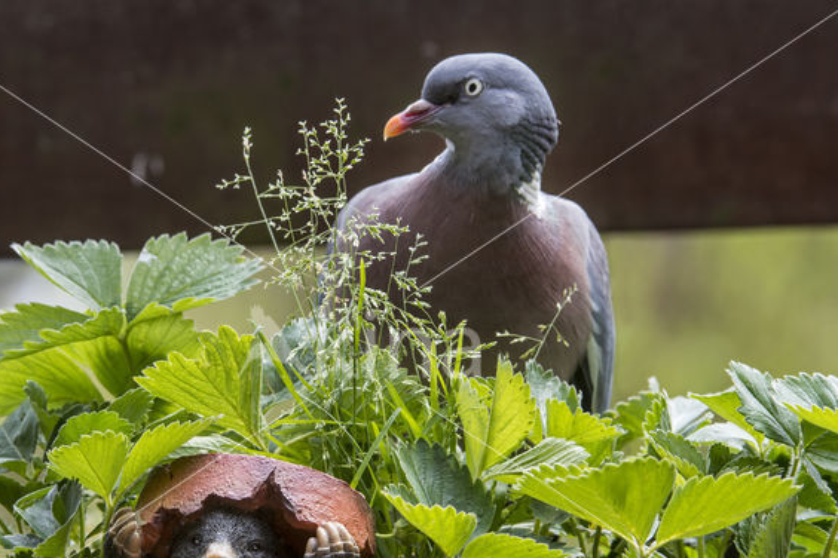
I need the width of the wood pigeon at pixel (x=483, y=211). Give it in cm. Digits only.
11.1

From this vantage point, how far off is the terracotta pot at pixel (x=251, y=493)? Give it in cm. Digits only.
59.2

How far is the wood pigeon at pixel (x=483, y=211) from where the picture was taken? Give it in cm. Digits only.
85.6

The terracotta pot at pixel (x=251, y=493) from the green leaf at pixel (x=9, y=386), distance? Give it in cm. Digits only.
16.1

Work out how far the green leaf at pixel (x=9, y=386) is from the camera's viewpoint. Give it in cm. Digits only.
70.5

